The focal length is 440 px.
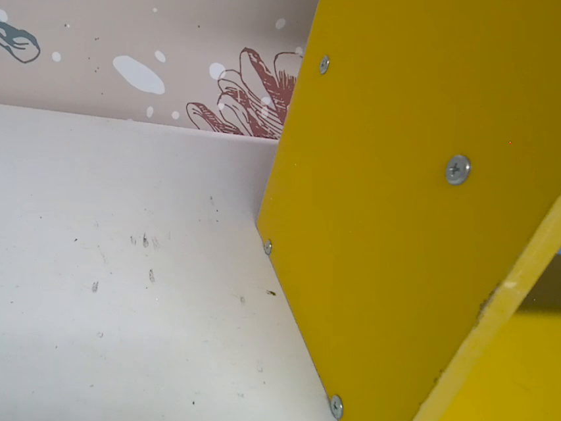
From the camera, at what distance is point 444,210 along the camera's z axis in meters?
0.194

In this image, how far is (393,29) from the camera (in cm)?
22.9

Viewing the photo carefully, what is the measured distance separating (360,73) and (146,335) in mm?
181

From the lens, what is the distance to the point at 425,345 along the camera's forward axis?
0.199m

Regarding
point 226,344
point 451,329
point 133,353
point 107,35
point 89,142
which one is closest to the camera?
point 451,329

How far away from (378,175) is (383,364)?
0.082 metres

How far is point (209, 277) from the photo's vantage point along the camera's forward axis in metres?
0.311

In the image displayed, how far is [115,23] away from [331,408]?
0.403 m

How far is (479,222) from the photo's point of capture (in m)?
0.179

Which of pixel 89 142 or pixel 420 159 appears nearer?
pixel 420 159

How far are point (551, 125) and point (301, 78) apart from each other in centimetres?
18.6

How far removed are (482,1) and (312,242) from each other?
149mm

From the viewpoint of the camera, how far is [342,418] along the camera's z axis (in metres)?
0.249

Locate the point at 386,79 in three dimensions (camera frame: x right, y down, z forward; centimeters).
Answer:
(4.7, -5.9, 23.2)

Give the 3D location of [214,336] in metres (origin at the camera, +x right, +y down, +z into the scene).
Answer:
(-0.041, 0.071, 0.270)

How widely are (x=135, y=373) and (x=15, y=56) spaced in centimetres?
37.9

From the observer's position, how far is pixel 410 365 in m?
0.206

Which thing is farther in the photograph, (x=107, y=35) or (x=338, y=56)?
(x=107, y=35)

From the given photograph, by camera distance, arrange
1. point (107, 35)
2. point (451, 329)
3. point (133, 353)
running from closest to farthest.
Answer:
point (451, 329)
point (133, 353)
point (107, 35)

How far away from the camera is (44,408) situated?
19.7cm

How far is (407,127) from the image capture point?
217 mm

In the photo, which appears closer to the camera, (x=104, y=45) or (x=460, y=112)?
(x=460, y=112)

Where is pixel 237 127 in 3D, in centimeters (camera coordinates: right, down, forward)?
(-5.6, -9.6, 54.9)
